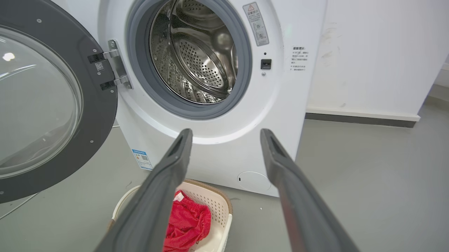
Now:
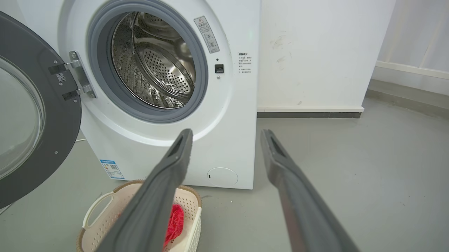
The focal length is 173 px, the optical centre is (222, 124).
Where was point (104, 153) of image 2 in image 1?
[136, 144]
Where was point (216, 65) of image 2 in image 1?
[262, 60]
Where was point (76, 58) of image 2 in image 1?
[115, 47]
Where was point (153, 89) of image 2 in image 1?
[186, 81]
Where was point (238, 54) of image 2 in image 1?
[293, 48]
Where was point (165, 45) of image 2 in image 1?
[201, 36]
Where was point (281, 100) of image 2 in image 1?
[322, 101]
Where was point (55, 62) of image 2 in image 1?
[94, 51]
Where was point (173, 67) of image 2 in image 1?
[208, 59]
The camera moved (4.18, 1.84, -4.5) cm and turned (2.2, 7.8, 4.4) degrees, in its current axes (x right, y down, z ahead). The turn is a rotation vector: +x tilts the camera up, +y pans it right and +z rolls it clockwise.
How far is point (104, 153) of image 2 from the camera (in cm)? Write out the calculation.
Match in image 1: (136, 144)
Lens distortion: small
With the camera's turn undone = (136, 144) rotated by (-2.2, -7.8, -4.4) degrees = (106, 161)
Shift in y = 161 - 153 = 8 px, too small to triangulate
Depth by eye ≈ 66.1 cm
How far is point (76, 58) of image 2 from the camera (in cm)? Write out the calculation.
Match in image 1: (115, 47)
Lens distortion: small
With the camera's turn undone = (115, 47) rotated by (-2.2, -7.8, -4.4) degrees = (75, 57)
Shift in x = 75 - 76 = -1 px, too small to triangulate
Depth by eye ≈ 48.2 cm
